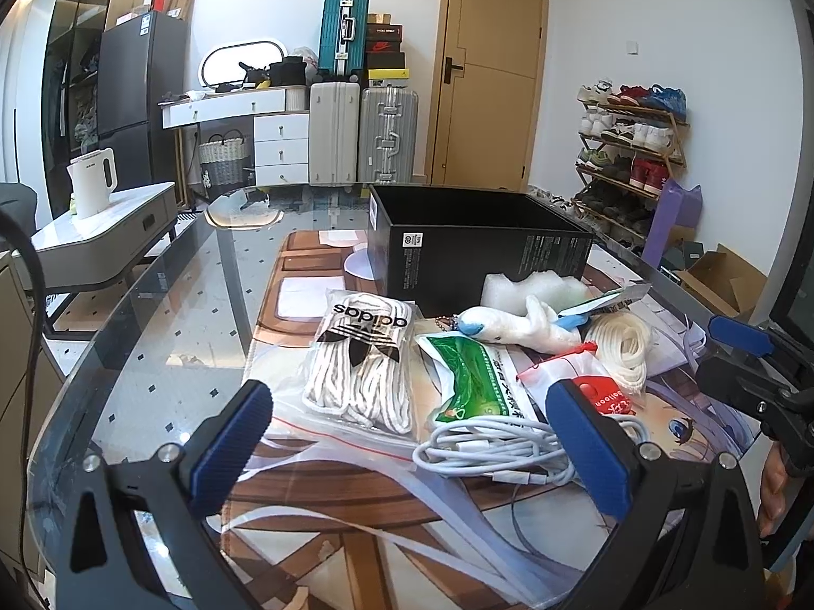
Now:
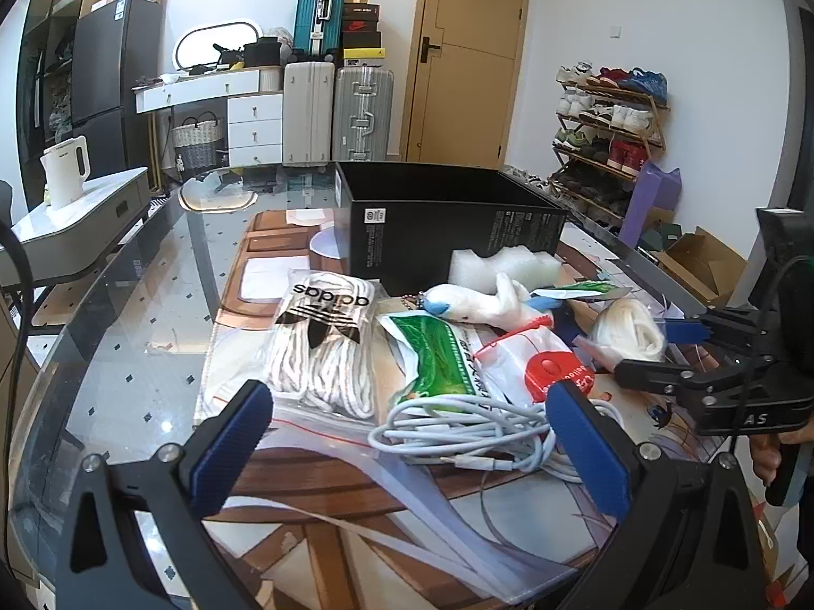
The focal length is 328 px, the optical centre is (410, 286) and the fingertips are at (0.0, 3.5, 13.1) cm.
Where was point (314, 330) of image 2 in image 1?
[355, 349]
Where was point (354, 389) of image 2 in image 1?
[394, 406]
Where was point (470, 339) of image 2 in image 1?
[502, 360]
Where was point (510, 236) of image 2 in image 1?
[539, 260]
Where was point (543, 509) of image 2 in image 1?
[571, 520]
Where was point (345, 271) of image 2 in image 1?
[381, 292]
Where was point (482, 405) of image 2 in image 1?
[516, 423]
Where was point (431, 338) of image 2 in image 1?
[466, 358]
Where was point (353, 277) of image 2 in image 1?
[390, 299]
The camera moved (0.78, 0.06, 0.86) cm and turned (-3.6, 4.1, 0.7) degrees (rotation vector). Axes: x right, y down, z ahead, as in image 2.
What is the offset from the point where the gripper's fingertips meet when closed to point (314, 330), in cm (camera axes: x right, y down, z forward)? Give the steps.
Same point in image 1: (355, 349)
Lens distortion: too large to triangulate
Depth ≈ 16.4 cm
Right of the camera ≈ -5.0 cm
Down from the camera ≈ 2.3 cm
From the fingertips = (right, down, depth) - fingertips = (-5.0, 2.3, 16.4) - (0.0, 3.5, 13.1) = (-5.0, -1.2, 3.3) cm
Would closing now pinch that exact spot? no
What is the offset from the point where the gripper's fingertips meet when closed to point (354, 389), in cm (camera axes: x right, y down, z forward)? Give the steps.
Same point in image 1: (394, 406)
Lens distortion: too large to triangulate
Depth ≈ 14.6 cm
Right of the camera ≈ -2.6 cm
Down from the camera ≈ 4.8 cm
From the fingertips = (right, down, depth) - fingertips = (-2.6, 4.8, 14.6) - (0.0, 3.5, 13.1) = (-2.6, 1.3, 1.5) cm
Would closing now pinch that exact spot? maybe
